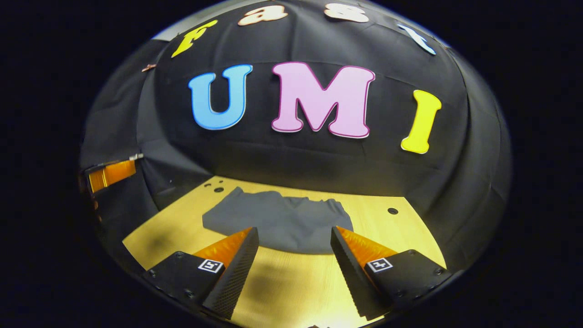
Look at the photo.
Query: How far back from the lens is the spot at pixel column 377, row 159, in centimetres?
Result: 53.5 centimetres
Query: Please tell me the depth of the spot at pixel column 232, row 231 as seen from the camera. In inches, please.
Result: 15.4 inches
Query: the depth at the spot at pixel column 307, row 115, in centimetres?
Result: 48.0 centimetres
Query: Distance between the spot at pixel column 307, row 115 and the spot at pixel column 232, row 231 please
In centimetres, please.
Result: 50.5 centimetres
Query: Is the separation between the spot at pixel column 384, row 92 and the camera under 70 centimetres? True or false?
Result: true
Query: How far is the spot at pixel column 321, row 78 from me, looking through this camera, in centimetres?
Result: 39.7 centimetres
